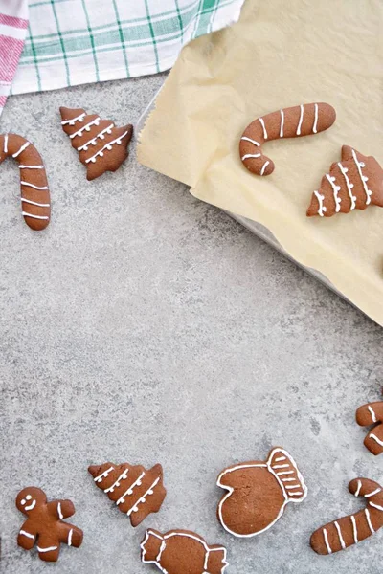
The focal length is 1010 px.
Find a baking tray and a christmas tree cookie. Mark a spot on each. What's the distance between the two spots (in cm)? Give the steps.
Baking tray: at (252, 223), depth: about 81.8 cm
Christmas tree cookie: at (96, 141), depth: about 83.1 cm
Difference in the image plane: about 14.5 cm
Depth difference = 83.1 - 81.8 = 1.3 cm
Distance = sqrt(difference in the image plane^2 + depth difference^2) = sqrt(14.5^2 + 1.3^2) = 14.6 cm
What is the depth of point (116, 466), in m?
0.818
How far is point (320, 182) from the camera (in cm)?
81.2
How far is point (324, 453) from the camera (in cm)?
82.9
